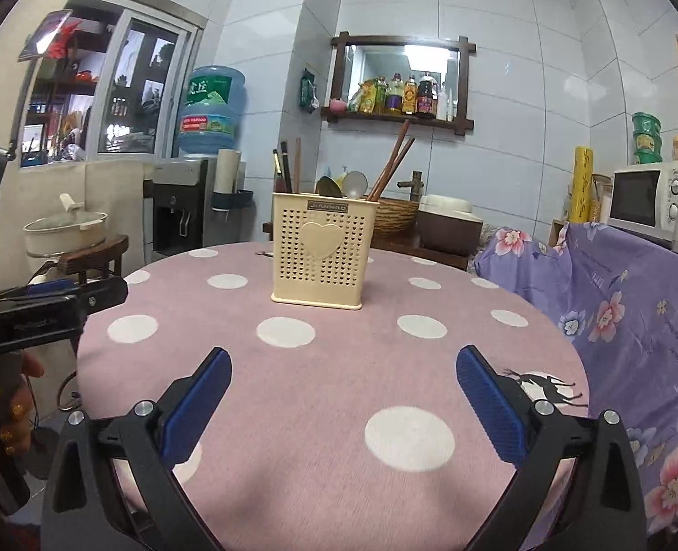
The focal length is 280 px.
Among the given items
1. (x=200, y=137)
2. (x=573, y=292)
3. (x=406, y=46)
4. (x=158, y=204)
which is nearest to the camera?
(x=573, y=292)

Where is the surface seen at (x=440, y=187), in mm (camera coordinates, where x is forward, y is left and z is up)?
(1260, -495, 427)

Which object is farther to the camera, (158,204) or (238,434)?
(158,204)

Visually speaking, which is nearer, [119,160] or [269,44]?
[119,160]

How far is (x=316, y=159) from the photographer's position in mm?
1406

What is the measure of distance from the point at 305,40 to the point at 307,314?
1.30m

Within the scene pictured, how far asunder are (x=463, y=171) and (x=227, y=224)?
1118 millimetres

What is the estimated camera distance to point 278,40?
0.92 m

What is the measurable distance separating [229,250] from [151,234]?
71.4 cm

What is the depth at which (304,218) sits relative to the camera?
362mm

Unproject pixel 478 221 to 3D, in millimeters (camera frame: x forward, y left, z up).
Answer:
(825, -455, 173)

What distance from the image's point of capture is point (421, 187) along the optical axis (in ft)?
4.24

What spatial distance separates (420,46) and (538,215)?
3.500 feet

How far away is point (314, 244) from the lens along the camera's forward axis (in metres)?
0.37

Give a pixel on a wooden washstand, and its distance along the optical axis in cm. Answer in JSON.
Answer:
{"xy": [389, 238], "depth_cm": 99.9}

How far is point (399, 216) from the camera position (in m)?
1.00

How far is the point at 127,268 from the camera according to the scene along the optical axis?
96.2 cm

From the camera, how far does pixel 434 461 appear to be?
16.1 cm

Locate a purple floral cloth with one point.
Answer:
(640, 293)

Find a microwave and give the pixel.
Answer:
(645,197)
